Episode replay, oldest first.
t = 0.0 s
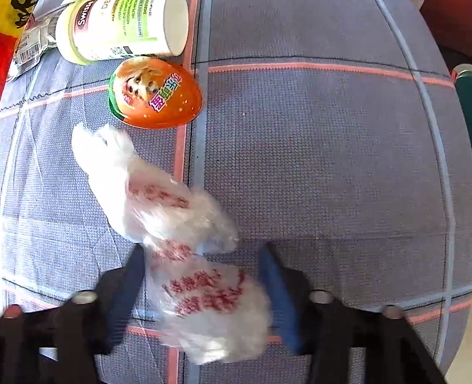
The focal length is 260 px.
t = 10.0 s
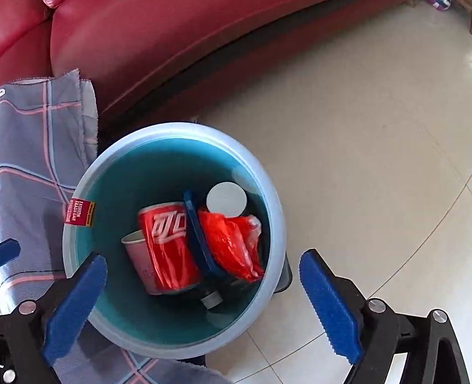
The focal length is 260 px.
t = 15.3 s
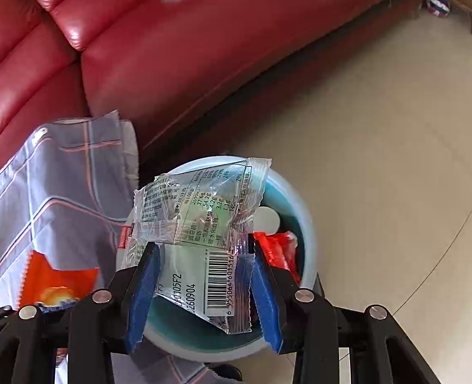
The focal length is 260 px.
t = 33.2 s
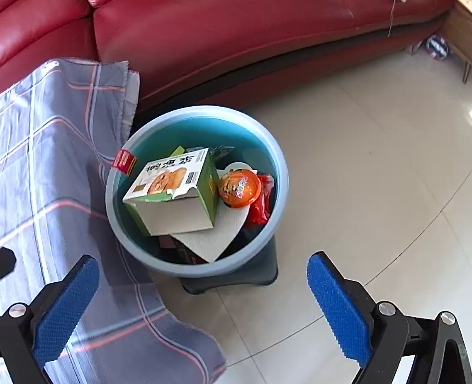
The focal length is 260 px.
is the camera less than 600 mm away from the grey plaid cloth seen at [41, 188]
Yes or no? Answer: Yes
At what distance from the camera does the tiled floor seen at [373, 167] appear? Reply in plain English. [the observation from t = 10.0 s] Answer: 634 mm or so.
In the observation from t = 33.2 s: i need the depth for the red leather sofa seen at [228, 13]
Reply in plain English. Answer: 512 mm or so.
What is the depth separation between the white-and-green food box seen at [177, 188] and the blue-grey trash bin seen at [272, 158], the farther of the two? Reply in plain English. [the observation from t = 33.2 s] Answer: By about 51 mm.
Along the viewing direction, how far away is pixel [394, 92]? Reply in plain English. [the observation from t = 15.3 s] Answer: Close to 742 mm.
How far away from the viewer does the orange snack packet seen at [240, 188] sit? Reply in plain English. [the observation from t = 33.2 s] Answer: The depth is 306 mm.
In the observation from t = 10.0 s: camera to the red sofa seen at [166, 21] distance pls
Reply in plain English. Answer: It's roughly 365 mm from the lens.
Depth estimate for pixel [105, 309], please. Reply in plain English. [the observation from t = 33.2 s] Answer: It's about 226 mm away.
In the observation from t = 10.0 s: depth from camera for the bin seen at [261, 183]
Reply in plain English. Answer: Close to 219 mm.
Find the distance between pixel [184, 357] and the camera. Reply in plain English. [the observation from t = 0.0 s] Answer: 118 mm from the camera.
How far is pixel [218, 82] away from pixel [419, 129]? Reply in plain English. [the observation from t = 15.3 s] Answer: Around 675 mm, point to point.
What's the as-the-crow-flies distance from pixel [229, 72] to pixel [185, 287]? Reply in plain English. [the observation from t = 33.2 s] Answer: roughly 565 mm
